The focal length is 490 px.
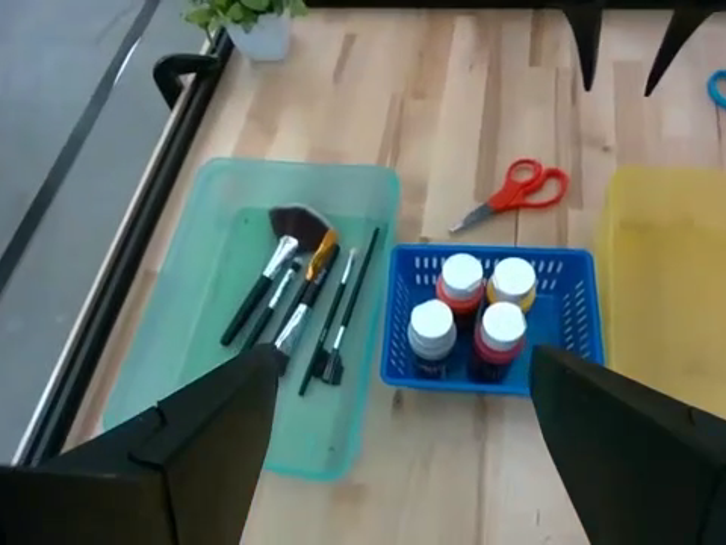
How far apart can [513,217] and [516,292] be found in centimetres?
16.1

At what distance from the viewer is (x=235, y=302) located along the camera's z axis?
0.457 meters

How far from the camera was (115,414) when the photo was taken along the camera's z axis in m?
0.360

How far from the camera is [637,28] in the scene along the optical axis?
551mm

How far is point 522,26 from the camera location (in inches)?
22.61

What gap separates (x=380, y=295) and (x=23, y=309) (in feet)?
5.101

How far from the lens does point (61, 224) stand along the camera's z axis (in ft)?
5.502

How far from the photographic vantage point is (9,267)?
5.330 ft

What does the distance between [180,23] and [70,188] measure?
2.923 ft

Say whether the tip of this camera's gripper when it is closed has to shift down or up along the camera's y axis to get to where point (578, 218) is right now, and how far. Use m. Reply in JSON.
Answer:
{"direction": "up", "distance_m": 0.070}

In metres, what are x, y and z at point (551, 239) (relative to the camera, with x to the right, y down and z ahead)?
(0.171, -0.029, 0.445)

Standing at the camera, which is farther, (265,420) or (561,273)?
(561,273)

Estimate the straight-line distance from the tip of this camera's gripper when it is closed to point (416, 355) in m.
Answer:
0.238

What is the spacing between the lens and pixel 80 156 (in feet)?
5.957

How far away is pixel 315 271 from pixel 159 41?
2.061m

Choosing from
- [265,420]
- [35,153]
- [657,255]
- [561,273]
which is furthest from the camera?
[35,153]

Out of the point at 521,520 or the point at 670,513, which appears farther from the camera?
the point at 521,520

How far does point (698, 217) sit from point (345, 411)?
34.3cm

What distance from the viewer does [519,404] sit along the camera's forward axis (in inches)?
15.08

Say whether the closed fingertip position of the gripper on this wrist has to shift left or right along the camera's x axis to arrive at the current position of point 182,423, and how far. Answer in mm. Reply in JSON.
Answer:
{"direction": "left", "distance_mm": 35}

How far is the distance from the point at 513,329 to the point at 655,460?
0.245m

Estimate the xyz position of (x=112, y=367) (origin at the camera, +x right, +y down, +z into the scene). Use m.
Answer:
(-0.226, 0.085, 0.438)

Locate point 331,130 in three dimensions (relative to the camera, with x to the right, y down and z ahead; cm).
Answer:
(-3.4, -15.5, 53.9)

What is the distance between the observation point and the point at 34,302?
1.548 meters

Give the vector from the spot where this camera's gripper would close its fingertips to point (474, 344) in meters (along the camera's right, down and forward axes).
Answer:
(0.067, 0.030, 0.230)

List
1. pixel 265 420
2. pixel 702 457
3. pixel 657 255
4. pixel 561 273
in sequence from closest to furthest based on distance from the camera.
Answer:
pixel 702 457 < pixel 265 420 < pixel 561 273 < pixel 657 255

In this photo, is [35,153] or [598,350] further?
[35,153]
